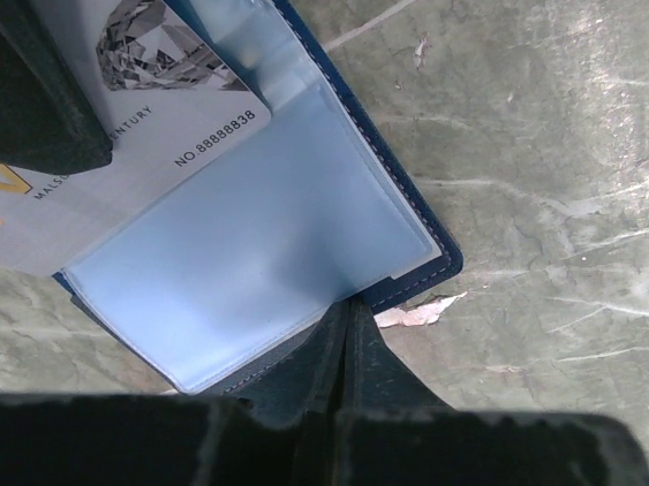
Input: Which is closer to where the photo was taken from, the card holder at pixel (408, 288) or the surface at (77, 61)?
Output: The surface at (77, 61).
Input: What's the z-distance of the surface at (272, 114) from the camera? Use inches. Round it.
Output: 5 inches.
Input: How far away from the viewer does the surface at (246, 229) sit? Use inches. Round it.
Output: 5 inches.
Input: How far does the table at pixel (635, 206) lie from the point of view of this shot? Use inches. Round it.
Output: 5 inches.
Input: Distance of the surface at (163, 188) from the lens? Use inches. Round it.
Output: 5 inches.
